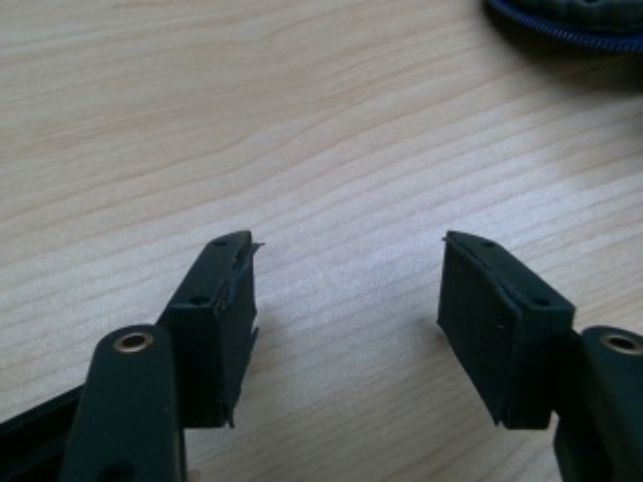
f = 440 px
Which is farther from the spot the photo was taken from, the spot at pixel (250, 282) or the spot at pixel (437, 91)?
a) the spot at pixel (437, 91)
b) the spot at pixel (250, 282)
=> a
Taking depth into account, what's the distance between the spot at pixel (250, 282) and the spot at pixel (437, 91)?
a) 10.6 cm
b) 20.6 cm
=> a
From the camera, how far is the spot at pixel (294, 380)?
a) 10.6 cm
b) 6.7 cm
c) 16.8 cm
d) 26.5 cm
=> a
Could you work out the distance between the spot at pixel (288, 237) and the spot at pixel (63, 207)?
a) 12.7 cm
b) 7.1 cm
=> b
